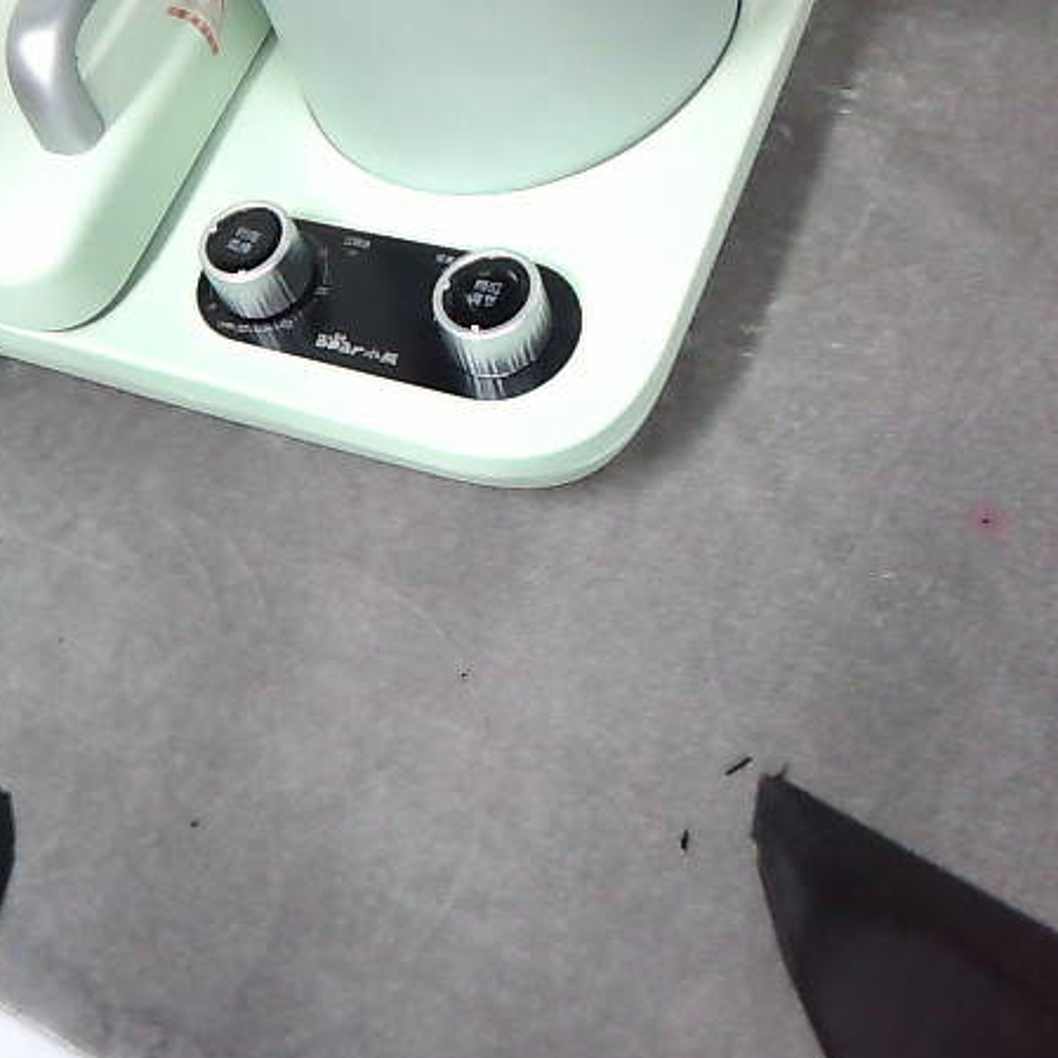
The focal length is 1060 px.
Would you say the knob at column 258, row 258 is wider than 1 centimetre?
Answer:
yes
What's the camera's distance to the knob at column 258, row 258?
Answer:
Estimated at 34.0 centimetres.
